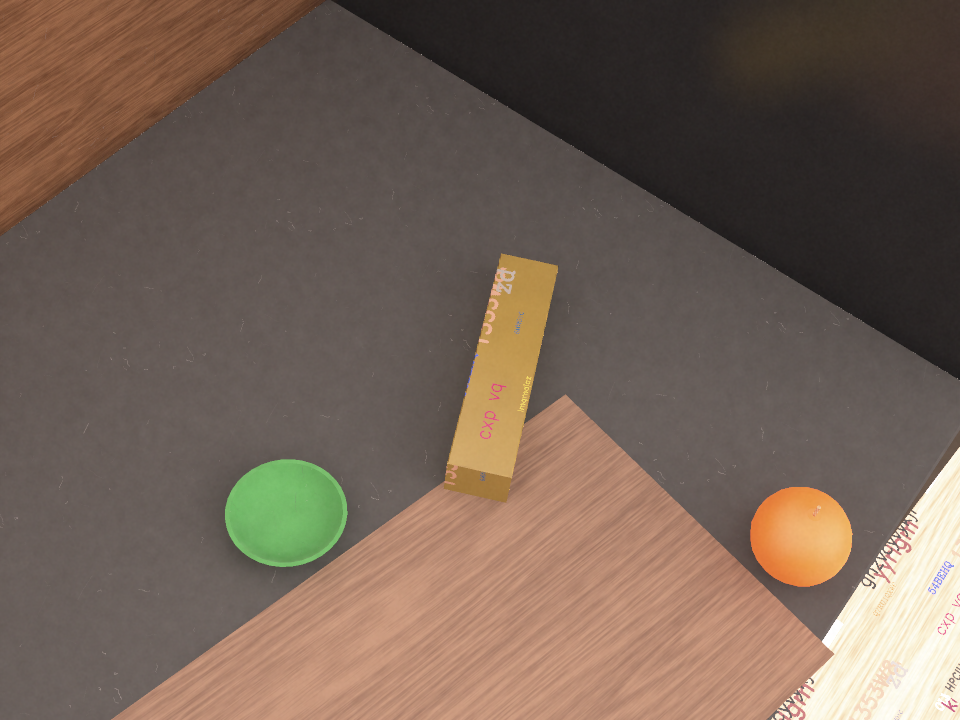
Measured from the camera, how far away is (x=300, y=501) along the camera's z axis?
0.888 m

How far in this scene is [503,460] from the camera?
2.895ft

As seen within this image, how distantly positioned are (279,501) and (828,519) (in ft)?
1.207

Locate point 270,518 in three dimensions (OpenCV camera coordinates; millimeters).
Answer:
(-142, 108, 879)

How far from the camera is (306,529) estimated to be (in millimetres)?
877

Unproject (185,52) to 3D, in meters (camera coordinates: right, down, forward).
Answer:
(-0.245, -0.256, 1.078)

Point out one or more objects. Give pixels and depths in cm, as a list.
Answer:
- bowl (286, 513): 88.2 cm

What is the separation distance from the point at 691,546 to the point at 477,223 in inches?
12.64

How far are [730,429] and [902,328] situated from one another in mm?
175

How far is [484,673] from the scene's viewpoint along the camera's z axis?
83.3cm

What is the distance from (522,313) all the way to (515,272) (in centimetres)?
3.9

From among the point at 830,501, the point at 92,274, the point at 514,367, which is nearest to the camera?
the point at 830,501

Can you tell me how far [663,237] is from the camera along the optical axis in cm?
106.1

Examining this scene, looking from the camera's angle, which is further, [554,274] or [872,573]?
[872,573]

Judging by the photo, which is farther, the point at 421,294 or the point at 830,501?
the point at 421,294

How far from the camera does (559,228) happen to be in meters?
1.056

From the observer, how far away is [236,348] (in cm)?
96.1

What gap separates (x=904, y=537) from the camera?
1961mm
